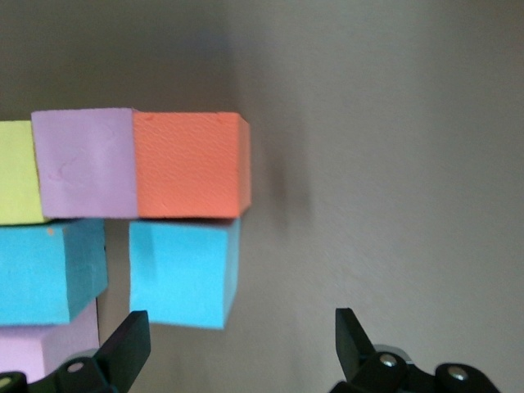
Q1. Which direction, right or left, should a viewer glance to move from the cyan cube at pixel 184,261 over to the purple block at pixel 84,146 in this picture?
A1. Left.

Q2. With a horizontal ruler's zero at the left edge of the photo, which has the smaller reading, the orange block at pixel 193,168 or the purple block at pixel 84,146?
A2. The purple block.

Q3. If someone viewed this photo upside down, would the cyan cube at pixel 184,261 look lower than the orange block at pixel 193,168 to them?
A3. No.

